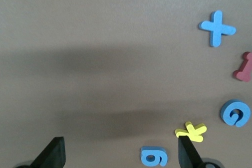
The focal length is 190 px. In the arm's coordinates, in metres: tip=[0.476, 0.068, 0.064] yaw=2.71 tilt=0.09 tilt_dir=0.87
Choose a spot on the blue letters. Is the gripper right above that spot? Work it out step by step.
Blue letters: at (153, 156)
Going straight down, the gripper lands at: (126, 107)
Error right in the image ≈ 0.033 m
Error up in the image ≈ -0.067 m
Image right, in the arm's axes = (cos(yaw), sin(yaw)) = (cos(2.71), sin(2.71)) = (-0.908, 0.418)
Image up, in the arm's axes = (-sin(yaw), cos(yaw)) = (-0.418, -0.908)
Move = error right × image right + error up × image up = 0.033 × (-0.908, 0.418) + (-0.067) × (-0.418, -0.908) = (-0.002, 0.075) m
New position = tip + move = (0.476, 0.068) + (-0.002, 0.075) = (0.474, 0.143) m
Length of the move = √((-0.002)² + 0.075²) = 0.075 m
Lined up (within 0.02 m)? 0.075 ≥ 0.02, so no
